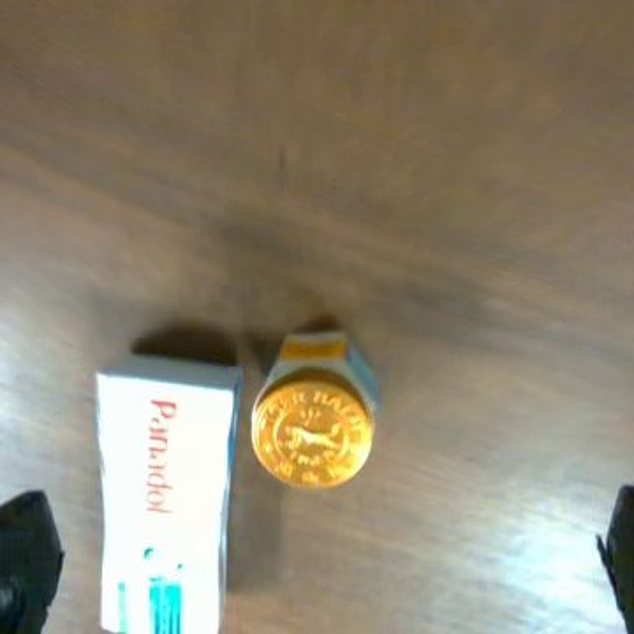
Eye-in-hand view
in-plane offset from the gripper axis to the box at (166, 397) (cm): 6 to the left; 4 down
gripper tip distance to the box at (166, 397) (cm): 13
